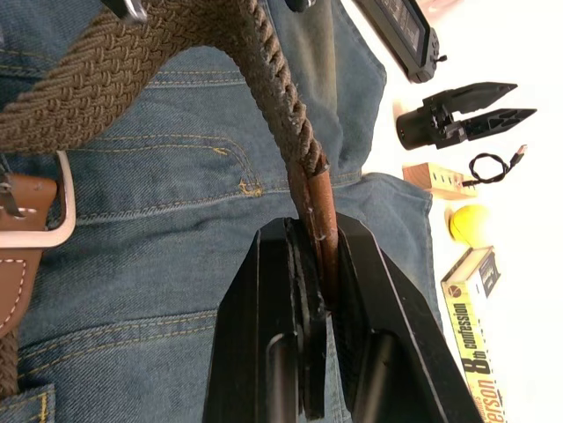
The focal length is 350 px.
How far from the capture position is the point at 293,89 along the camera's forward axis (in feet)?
0.227

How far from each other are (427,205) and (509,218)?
201mm

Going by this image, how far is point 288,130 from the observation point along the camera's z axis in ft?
0.231

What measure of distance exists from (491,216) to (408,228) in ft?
0.616

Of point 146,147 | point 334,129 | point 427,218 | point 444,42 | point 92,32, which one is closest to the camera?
point 92,32

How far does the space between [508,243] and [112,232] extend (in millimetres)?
597

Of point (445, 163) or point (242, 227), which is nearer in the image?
point (242, 227)

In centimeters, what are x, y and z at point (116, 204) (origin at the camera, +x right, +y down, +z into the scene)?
(-8.3, -0.2, 17.0)

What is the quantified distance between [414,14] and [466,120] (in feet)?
0.607

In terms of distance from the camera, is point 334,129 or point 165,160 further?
point 334,129

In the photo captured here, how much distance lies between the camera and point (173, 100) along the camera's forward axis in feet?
0.694

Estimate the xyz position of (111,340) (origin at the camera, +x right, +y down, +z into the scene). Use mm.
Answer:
(-80, 61, 158)

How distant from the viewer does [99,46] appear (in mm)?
99

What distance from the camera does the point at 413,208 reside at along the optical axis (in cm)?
42.3

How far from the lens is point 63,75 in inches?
3.98

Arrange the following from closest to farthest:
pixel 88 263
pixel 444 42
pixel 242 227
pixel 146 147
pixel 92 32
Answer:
pixel 92 32 → pixel 88 263 → pixel 146 147 → pixel 242 227 → pixel 444 42

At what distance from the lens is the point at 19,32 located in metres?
0.156

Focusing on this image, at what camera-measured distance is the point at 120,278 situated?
0.542ft

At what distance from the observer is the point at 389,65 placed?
19.04 inches

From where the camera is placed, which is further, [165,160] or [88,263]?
[165,160]

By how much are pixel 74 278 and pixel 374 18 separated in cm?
45.6

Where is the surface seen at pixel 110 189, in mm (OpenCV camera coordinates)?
(-86, -9, 169)

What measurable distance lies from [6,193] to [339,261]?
0.334ft
